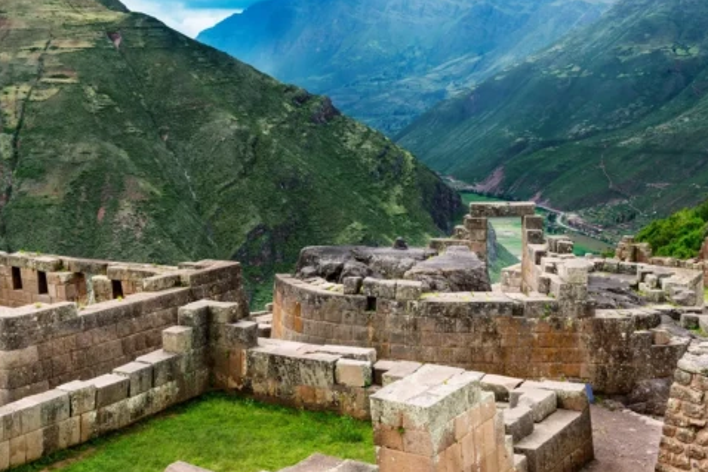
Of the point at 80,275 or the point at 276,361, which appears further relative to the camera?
the point at 80,275

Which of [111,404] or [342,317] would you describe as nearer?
[111,404]

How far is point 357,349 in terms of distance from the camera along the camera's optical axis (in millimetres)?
13714

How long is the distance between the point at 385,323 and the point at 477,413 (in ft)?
21.9

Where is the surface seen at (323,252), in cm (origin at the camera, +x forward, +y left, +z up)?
(2414, 89, -46)

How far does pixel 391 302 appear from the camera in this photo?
1663 cm

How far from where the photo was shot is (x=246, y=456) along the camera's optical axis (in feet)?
39.8

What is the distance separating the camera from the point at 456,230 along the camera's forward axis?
28.3 meters

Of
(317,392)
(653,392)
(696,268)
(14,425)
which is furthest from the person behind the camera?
(696,268)

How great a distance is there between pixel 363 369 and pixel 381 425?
12.3ft

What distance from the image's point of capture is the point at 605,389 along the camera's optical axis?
16484 millimetres

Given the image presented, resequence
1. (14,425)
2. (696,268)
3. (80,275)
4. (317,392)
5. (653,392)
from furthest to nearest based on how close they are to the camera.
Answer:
(696,268) > (80,275) > (653,392) > (317,392) > (14,425)

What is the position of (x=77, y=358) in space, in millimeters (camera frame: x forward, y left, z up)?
(14878, 4952, -2202)

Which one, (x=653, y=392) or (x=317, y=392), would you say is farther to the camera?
(x=653, y=392)

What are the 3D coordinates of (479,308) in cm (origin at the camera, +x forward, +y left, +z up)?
(1637, -240, -139)

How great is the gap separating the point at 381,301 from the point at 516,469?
6.15 m

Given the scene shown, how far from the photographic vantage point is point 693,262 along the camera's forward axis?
37.3 metres

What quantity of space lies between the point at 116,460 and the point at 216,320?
3415 mm

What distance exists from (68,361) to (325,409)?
15.7 ft

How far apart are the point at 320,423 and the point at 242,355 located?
2.13 m

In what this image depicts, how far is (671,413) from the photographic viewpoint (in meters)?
11.0

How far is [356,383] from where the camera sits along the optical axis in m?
13.2

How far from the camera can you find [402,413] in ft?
30.4
